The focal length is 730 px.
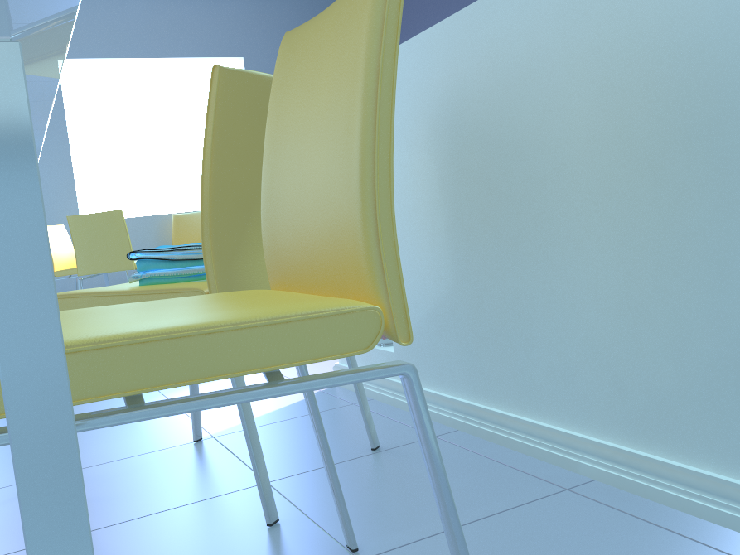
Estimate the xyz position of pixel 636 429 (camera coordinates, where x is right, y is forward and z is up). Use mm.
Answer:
(388, 1076, -222)

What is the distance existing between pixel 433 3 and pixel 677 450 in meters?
4.82

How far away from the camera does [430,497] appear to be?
1163 mm

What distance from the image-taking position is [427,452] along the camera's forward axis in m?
0.66

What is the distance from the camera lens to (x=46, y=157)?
559 centimetres

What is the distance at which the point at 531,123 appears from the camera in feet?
3.89

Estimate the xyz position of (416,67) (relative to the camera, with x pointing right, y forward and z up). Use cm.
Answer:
(9, 147, 42)

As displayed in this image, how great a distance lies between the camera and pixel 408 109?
60.1 inches

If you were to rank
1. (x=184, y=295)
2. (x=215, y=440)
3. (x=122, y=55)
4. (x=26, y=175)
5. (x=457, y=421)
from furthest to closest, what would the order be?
1. (x=122, y=55)
2. (x=215, y=440)
3. (x=457, y=421)
4. (x=184, y=295)
5. (x=26, y=175)

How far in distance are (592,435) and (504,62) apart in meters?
0.62

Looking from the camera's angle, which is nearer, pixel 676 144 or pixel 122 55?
pixel 676 144

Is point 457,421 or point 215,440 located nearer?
point 457,421

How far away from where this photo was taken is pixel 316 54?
822 mm

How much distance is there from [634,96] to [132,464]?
1.20 m

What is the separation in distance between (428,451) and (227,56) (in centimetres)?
602

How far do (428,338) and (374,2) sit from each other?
3.36 ft

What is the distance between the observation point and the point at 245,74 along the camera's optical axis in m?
1.12

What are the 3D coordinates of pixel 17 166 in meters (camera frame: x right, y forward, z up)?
(-0.18, 0.38, 0.06)

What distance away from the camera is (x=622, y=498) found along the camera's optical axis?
1072 mm

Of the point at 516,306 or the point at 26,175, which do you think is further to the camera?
the point at 516,306

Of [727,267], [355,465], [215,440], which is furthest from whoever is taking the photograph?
[215,440]

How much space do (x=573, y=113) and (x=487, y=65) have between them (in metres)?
0.23

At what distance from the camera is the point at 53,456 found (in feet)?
1.27
